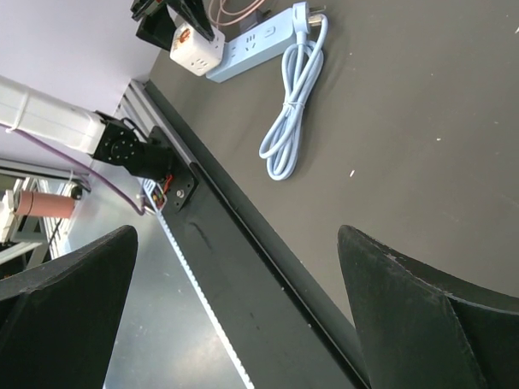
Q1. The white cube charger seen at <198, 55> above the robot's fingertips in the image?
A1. Yep

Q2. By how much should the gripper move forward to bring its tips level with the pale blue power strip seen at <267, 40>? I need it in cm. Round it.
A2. 36 cm

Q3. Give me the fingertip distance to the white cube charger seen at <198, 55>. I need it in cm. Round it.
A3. 39 cm

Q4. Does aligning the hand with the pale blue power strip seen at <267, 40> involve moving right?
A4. Yep

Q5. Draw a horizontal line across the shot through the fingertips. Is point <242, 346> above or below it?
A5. Below

